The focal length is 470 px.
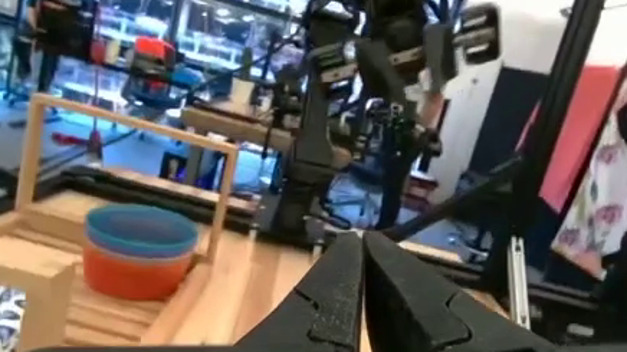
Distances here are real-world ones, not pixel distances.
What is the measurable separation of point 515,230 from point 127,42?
4718mm

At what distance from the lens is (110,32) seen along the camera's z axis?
4752mm

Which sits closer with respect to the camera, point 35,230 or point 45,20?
point 35,230

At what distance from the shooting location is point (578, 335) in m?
0.836

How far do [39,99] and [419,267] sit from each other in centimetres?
61.0

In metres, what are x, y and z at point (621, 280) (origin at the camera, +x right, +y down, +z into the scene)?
(0.557, 0.190, 0.829)

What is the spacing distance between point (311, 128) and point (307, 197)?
0.115 metres

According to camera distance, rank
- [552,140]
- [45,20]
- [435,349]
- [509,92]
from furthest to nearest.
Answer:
[509,92] > [45,20] > [552,140] > [435,349]

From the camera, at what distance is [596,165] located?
3760mm

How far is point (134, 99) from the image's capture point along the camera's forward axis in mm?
4778

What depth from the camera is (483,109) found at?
5800mm

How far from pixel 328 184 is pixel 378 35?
1.143ft

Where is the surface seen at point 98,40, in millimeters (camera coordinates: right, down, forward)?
(-2149, -1352, 4646)

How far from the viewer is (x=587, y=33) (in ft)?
2.369

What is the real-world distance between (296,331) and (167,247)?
0.448 m

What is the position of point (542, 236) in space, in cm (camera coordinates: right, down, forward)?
(205.7, 54.1, 414.1)

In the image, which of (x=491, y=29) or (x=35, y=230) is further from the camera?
(x=35, y=230)

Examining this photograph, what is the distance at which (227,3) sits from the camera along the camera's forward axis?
4911mm

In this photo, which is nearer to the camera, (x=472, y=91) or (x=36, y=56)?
(x=36, y=56)

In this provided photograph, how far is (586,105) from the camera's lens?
3.900 m

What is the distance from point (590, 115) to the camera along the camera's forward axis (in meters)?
3.830

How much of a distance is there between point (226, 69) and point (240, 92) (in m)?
2.025

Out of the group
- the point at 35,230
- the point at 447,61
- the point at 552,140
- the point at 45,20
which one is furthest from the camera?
the point at 45,20
